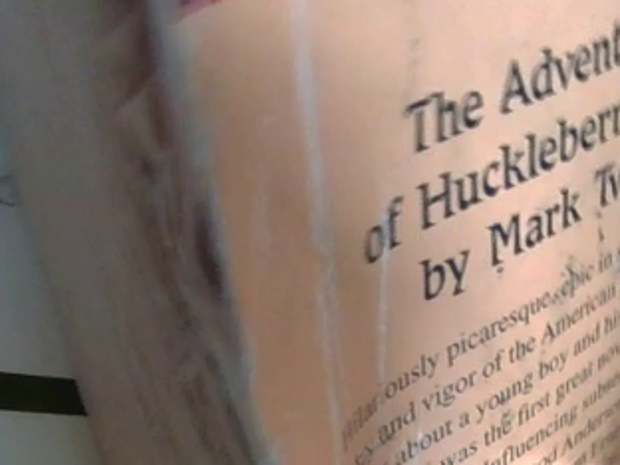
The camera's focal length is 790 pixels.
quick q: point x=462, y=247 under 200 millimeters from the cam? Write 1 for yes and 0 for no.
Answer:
1
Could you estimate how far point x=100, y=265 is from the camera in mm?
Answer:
65 millimeters
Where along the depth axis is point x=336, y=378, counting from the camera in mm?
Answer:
71 millimeters
